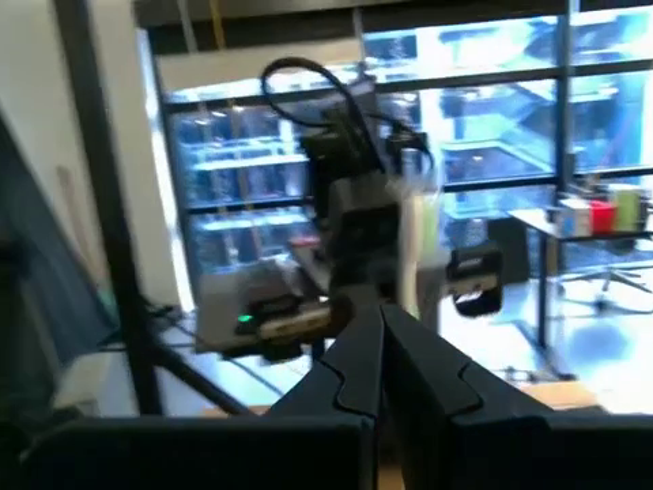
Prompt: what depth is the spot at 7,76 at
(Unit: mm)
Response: 2916 mm.

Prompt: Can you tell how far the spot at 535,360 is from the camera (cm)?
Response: I'd say 252.2 cm.

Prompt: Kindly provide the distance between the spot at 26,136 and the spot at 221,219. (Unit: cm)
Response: Just about 145.7 cm.

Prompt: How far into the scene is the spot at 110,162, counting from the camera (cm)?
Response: It's roughly 59.8 cm from the lens.

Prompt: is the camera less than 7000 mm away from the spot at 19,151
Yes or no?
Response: Yes.

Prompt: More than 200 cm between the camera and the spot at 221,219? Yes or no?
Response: Yes.

